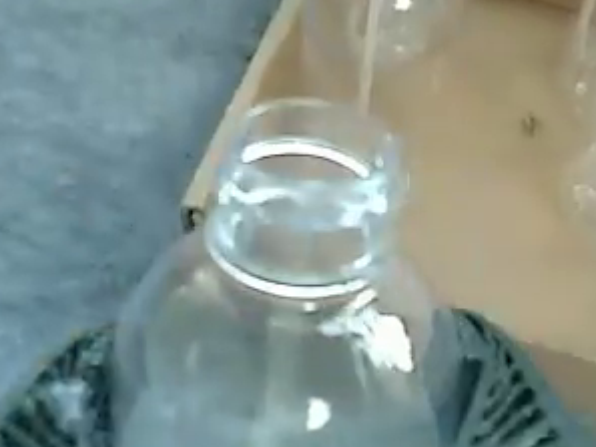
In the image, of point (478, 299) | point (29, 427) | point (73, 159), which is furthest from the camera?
point (73, 159)

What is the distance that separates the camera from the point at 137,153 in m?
0.295

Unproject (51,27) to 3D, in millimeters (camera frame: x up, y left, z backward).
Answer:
(71, 89, -323)

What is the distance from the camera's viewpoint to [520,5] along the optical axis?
1.080 feet

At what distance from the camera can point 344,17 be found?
22.3cm

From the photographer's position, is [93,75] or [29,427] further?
[93,75]

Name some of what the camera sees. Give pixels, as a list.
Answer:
- clear open bottle (287, 287)

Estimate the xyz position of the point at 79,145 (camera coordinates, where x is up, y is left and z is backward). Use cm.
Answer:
(2.6, 7.2, -29.7)

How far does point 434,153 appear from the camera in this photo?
296mm

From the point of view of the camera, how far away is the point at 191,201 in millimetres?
232

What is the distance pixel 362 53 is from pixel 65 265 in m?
0.114

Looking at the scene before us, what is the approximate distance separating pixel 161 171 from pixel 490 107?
0.113m

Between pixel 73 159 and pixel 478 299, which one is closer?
pixel 478 299

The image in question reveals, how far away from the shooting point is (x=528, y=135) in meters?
0.301

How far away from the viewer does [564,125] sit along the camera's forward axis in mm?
303

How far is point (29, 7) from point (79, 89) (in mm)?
44

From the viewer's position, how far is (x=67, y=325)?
0.265 metres

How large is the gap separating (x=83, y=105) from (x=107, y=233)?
0.169ft
